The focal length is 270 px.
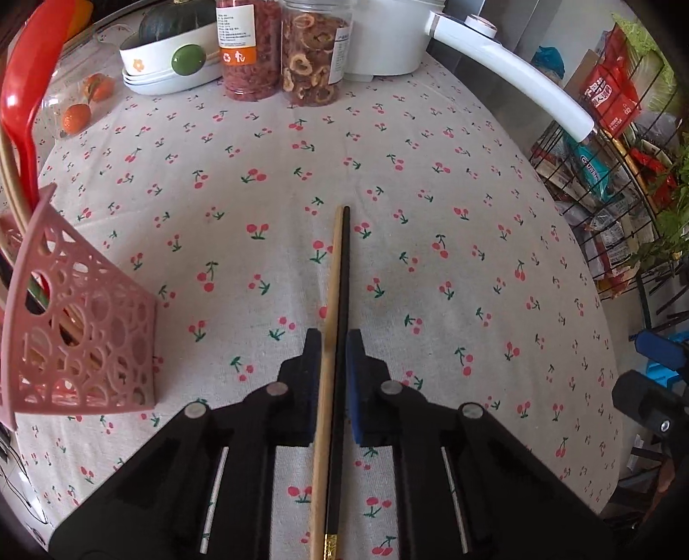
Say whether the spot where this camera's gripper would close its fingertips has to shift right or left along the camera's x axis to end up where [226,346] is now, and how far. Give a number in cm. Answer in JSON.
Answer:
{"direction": "left", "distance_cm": 5.5}

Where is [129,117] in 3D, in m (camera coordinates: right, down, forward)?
(-0.217, -0.164, 0.183)

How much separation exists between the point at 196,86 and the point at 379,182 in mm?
225

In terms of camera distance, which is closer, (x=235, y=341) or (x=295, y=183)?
(x=235, y=341)

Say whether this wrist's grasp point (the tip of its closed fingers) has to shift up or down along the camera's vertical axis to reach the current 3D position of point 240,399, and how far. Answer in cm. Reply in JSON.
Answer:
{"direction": "down", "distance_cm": 3.1}

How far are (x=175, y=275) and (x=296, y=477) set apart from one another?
131 millimetres

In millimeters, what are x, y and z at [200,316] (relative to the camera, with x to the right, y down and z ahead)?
(-72, 25, 131)

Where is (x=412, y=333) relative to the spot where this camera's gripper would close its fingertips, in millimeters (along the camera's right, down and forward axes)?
(45, 0, 11)

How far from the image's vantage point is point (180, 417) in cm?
6.0

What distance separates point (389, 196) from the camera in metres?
0.177

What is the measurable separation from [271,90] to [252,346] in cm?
22.5

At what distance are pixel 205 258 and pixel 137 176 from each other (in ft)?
0.348

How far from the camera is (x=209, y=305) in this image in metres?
0.134

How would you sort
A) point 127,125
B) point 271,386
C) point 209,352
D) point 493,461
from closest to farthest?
point 493,461 → point 271,386 → point 209,352 → point 127,125

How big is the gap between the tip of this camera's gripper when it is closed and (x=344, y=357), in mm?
12

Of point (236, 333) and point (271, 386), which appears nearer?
point (271, 386)

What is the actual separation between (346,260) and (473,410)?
0.107 meters

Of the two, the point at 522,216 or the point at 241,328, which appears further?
the point at 522,216

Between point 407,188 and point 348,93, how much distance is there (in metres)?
0.131

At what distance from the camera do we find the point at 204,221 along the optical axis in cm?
15.2

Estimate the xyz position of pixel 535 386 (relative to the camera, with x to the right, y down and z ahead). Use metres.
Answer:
(0.143, 0.081, 0.133)

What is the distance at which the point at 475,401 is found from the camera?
12.8 centimetres

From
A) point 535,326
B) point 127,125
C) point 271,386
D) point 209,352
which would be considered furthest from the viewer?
point 127,125

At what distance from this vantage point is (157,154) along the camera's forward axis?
0.168 meters

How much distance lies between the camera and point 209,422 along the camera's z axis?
62 millimetres

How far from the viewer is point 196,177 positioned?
0.164 m

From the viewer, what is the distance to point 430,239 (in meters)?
0.168
